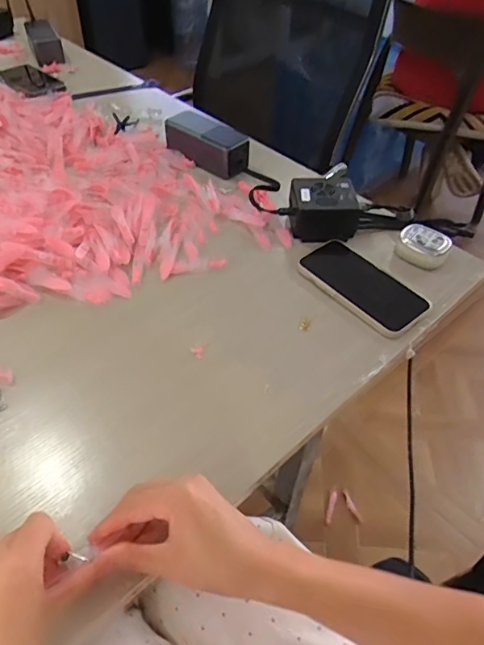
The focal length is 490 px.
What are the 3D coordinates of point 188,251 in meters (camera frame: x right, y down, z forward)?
(-0.063, -0.083, 0.575)

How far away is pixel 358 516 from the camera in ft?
3.689

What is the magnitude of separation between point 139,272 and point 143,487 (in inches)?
11.13

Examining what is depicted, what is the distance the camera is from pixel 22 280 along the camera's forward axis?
0.542m

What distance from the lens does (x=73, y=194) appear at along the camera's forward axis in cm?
62.5

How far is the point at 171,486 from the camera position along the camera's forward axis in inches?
12.70

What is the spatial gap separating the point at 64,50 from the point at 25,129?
0.323 m

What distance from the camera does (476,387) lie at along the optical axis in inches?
56.22

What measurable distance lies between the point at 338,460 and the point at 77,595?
0.953m

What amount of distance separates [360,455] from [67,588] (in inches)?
38.48

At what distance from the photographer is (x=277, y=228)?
0.611 metres

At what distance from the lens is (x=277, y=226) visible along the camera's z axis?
24.15 inches

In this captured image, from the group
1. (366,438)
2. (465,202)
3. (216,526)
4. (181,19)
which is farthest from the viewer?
(181,19)

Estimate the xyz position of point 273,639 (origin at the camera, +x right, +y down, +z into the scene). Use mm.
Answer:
(26, 257, 397)

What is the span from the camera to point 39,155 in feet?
2.289

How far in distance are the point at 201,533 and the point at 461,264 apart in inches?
17.61

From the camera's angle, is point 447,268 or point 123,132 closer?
point 447,268

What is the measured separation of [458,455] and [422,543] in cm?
25.7

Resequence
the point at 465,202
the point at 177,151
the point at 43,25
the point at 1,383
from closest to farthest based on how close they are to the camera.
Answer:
the point at 1,383
the point at 177,151
the point at 43,25
the point at 465,202

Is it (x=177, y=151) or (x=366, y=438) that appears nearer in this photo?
(x=177, y=151)

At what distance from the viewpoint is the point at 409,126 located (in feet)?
4.860

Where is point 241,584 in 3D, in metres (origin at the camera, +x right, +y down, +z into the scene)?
(0.000, 0.171, 0.319)
